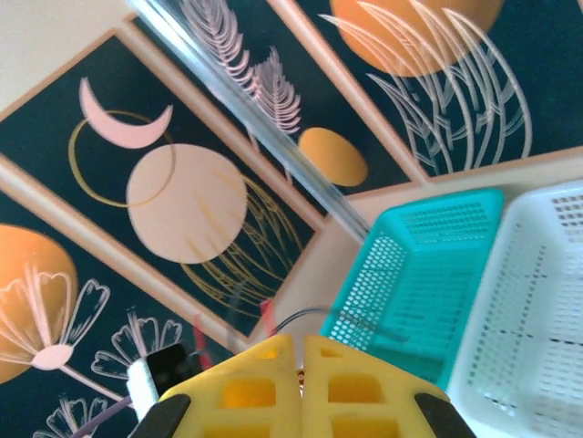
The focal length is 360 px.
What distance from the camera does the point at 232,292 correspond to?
0.789 m

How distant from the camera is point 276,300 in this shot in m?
0.843

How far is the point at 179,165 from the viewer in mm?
746

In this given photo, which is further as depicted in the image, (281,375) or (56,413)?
(56,413)

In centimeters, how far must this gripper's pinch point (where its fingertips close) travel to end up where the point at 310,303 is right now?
81.5

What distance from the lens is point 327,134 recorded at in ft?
2.536

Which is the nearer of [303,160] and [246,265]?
[246,265]

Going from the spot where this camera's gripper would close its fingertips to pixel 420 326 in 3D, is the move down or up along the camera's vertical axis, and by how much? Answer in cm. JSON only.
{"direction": "down", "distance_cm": 14.6}

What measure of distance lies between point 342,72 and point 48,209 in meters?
0.561

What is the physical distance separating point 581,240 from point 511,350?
20.0cm

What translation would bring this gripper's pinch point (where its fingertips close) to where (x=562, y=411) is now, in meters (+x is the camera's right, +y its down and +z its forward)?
(0.310, 0.182, 0.318)

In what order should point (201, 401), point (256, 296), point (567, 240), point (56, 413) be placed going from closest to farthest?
point (201, 401) < point (567, 240) < point (56, 413) < point (256, 296)

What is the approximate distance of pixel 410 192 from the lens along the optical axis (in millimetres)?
779

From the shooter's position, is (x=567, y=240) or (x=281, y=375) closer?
(x=281, y=375)

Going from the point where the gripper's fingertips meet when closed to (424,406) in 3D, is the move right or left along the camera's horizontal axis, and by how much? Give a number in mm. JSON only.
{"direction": "right", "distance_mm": 20}

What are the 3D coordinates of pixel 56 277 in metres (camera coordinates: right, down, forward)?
(-0.406, 0.095, 0.615)

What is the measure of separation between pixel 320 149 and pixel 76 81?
0.499m

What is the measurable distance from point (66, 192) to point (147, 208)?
13.9cm

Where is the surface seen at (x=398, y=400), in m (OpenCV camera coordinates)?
(0.018, 0.030, 0.061)

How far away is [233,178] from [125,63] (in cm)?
30.9

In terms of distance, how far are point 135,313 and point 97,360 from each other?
0.326 ft

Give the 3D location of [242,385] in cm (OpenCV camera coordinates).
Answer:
(-1.0, 3.2, 7.1)

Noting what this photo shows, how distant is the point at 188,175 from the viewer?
75.4cm

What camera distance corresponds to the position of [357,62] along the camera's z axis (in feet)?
1.937

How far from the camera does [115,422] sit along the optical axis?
0.638 metres

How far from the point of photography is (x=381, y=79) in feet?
1.944

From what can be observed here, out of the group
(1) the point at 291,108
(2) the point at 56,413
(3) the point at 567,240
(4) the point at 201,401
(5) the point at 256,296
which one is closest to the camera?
(4) the point at 201,401
